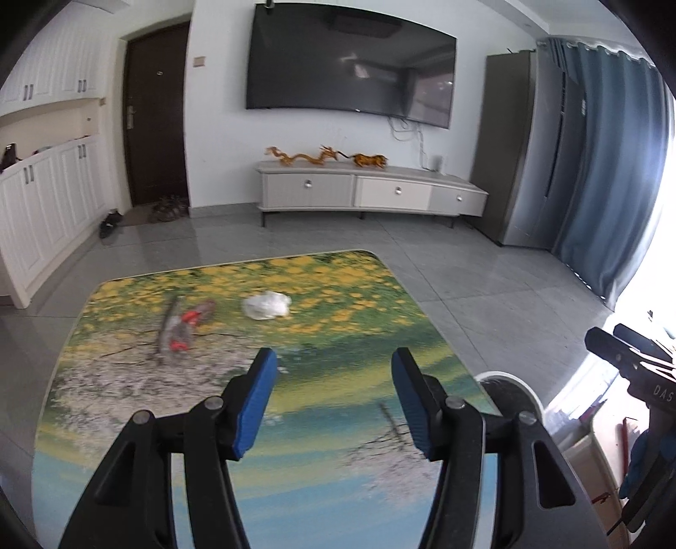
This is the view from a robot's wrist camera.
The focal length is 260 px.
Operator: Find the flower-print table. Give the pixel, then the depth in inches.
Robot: x=338, y=287, 17 in
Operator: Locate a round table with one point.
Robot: not in view
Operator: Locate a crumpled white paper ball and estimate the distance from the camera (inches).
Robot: x=267, y=304, 13 in
